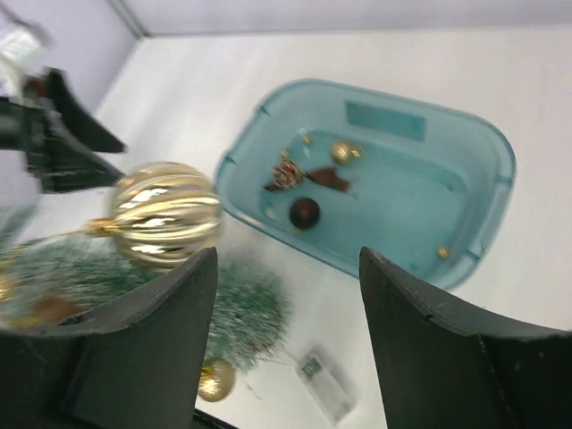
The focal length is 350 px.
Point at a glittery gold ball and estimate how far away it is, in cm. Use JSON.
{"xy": [217, 373], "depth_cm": 31.3}
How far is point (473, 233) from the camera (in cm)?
40.0
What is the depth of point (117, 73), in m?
0.887
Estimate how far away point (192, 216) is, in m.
0.216
